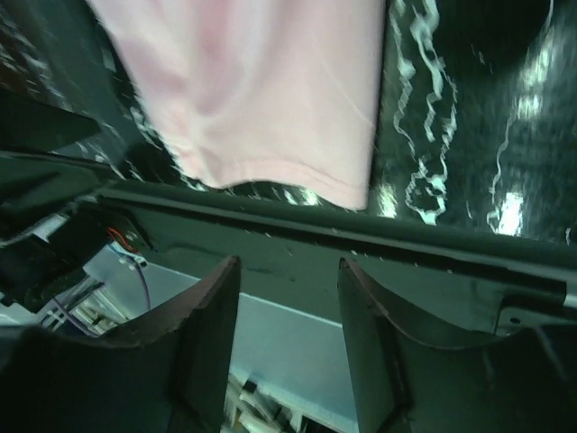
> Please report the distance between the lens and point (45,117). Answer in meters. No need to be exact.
0.28 m.
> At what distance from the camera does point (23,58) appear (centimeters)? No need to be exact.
32 cm.
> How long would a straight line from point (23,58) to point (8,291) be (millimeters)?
251 mm.
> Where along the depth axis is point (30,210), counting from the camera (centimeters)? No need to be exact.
22 cm.
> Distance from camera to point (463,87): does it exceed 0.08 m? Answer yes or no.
Yes.
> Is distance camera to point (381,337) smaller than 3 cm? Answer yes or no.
No.
